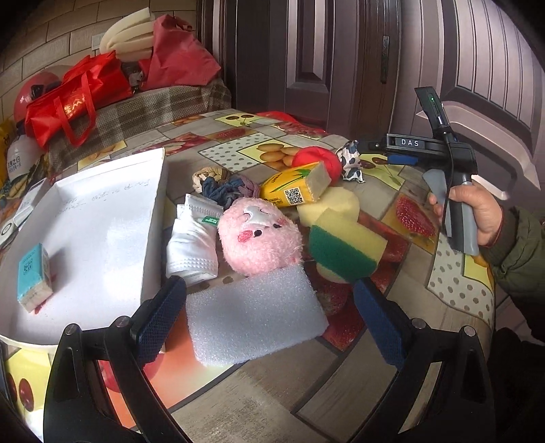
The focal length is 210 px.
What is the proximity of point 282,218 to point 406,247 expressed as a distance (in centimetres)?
14.9

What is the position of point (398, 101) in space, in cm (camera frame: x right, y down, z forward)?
(40.3, -37.8, 48.3)

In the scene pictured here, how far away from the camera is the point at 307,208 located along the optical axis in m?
0.20

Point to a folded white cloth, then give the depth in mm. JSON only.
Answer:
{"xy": [194, 247], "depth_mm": 154}

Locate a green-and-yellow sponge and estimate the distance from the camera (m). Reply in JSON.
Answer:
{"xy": [346, 244], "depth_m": 0.143}

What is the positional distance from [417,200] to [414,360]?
303 millimetres

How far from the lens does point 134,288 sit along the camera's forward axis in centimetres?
14.7

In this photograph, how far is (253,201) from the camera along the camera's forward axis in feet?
0.58

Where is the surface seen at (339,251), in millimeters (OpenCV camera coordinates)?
(52, 21, 150)

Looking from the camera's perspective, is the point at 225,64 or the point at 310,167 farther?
the point at 225,64

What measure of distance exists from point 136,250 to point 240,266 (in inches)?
4.42

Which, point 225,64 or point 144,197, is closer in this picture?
point 144,197

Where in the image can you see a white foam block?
[254, 319]

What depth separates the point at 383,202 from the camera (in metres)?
0.26

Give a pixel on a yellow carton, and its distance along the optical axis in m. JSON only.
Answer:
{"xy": [295, 187], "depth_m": 0.194}

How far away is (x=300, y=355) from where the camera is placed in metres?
0.12

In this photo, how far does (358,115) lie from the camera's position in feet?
1.66

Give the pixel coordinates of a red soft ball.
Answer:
[318, 162]

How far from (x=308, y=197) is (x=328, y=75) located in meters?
0.69

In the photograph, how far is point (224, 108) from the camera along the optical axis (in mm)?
747

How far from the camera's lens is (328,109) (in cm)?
68.8

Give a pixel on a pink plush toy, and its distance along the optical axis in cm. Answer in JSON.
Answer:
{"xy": [261, 235], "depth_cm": 14.7}

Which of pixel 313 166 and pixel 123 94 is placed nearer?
pixel 313 166
